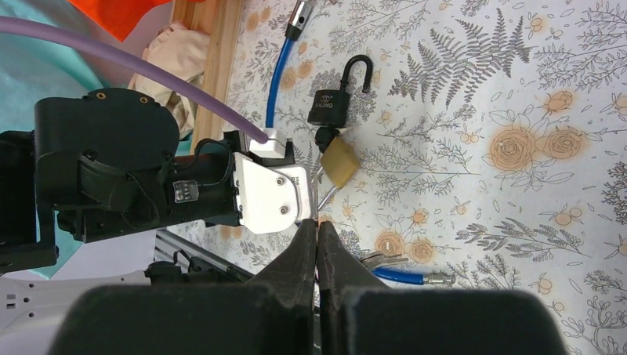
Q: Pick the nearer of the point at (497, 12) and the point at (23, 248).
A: the point at (23, 248)
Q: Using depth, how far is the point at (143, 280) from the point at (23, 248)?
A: 38.5 cm
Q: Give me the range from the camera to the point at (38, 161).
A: 17.4 cm
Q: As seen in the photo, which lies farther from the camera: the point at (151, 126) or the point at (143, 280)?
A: the point at (143, 280)
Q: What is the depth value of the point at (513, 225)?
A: 31.7 cm
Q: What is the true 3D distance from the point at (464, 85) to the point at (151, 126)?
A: 31.4 cm
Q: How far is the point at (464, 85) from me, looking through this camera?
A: 36.5 cm
